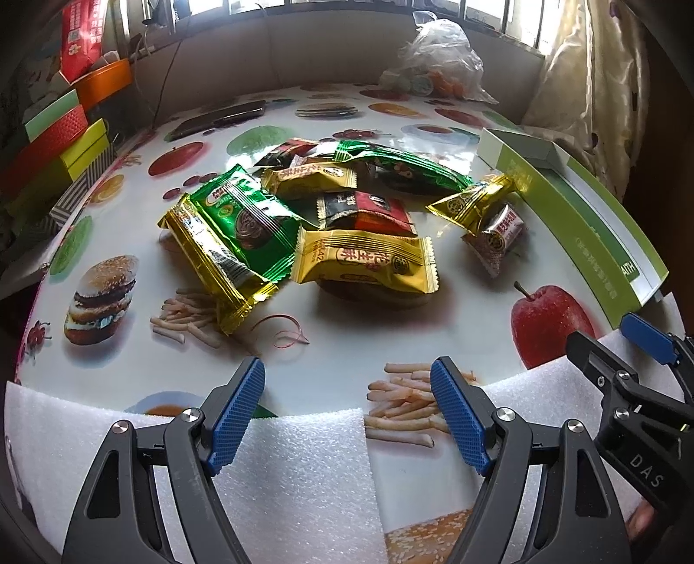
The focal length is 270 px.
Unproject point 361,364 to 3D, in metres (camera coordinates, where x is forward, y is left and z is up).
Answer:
(0.127, -0.008, -0.036)

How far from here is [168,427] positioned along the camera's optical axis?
0.203ft

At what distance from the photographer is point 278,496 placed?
0.087m

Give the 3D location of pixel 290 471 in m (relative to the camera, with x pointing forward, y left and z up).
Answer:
(0.094, 0.023, -0.077)

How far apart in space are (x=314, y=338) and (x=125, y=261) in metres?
0.177

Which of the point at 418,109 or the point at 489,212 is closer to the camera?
the point at 489,212

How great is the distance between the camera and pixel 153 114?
15.64 inches

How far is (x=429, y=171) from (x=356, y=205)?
7.4 centimetres

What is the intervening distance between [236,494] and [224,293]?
0.100 m

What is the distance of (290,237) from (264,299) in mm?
46

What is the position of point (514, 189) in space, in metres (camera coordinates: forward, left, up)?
(0.200, -0.158, 0.095)

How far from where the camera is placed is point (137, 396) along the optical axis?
11.0cm

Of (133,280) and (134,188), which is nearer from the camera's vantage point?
(133,280)

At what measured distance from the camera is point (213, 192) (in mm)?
180

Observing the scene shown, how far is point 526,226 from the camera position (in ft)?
0.614

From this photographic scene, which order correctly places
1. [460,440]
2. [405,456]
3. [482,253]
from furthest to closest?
[482,253]
[405,456]
[460,440]

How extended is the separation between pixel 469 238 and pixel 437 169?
0.075 m

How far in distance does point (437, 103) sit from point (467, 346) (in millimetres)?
480

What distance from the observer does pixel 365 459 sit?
97mm

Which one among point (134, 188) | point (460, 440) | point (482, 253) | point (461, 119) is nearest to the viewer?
point (460, 440)

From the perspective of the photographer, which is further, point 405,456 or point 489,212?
point 489,212

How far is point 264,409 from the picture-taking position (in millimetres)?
114

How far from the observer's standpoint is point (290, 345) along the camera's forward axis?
0.433 feet
